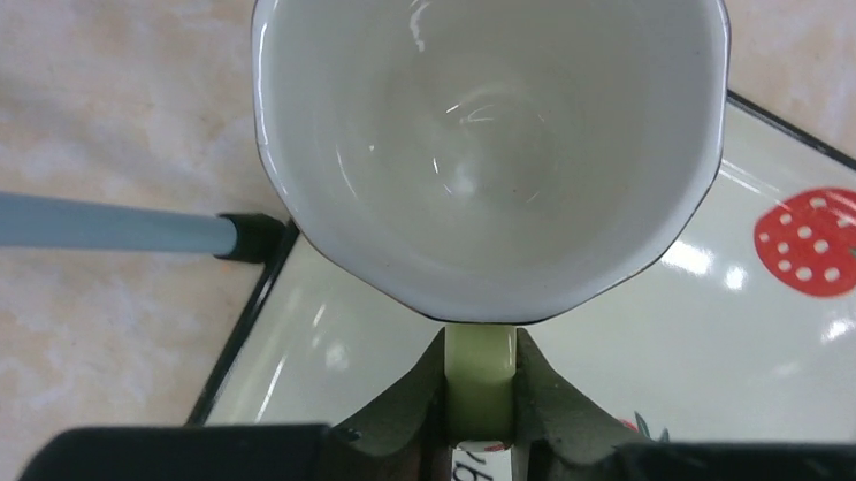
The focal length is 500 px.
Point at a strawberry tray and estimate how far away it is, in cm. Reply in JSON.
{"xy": [794, 345], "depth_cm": 20.8}
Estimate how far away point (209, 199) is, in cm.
19.7
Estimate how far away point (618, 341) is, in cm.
20.4
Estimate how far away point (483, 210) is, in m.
0.12
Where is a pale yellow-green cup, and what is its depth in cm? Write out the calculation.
Position in the image: (480, 386)
Edge pixels: (446, 383), (512, 383)
Apparent size = 512 − 446 = 66 px
Actual size ≈ 1.4 cm
Distance from the camera = focal length × actual size / apparent size = 500 × 1.4 / 66 = 10.6 cm
